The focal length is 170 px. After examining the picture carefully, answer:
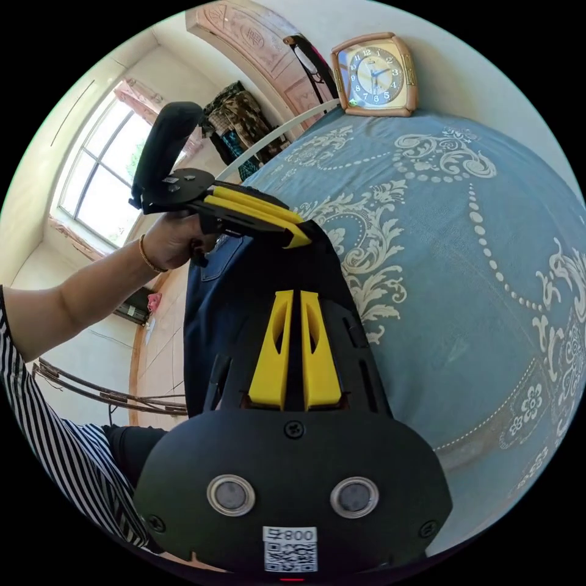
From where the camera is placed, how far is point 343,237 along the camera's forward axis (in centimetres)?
21.5

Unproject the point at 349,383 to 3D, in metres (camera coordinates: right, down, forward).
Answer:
(0.022, 0.035, 0.063)

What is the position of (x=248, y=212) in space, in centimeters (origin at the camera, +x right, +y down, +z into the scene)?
(-4.5, -8.1, 14.9)

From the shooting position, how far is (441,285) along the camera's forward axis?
0.426ft

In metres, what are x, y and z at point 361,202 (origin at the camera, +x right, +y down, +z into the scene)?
(0.099, -0.142, 0.224)

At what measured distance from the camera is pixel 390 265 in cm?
16.7

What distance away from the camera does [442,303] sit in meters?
0.124

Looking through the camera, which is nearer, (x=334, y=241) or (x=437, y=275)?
(x=437, y=275)

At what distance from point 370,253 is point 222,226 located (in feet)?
0.527

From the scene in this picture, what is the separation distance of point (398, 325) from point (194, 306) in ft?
1.042

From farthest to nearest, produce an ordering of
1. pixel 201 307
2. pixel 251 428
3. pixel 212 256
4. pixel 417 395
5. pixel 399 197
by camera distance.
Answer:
pixel 212 256, pixel 201 307, pixel 399 197, pixel 417 395, pixel 251 428

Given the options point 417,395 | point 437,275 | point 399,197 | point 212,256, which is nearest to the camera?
point 417,395

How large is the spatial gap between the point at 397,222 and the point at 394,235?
0.023 m

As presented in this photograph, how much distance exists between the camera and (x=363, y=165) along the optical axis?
0.258 metres

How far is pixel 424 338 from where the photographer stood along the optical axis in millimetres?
124

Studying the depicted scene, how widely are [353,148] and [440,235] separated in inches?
12.86

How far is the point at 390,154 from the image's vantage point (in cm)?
23.4

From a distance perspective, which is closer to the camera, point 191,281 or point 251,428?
point 251,428

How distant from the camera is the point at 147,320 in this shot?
7.895 feet

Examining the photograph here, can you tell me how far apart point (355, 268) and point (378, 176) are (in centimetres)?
18.8

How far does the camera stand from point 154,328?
6.787 ft

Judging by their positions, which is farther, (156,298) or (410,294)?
(156,298)

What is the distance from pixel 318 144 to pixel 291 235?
0.483 m
